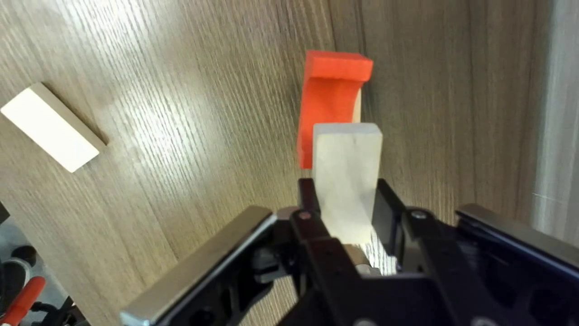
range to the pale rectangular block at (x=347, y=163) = 15.4cm.
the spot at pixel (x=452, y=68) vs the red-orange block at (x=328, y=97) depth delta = 8.1cm.
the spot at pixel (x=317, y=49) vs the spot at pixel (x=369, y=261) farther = The spot at pixel (x=369, y=261).
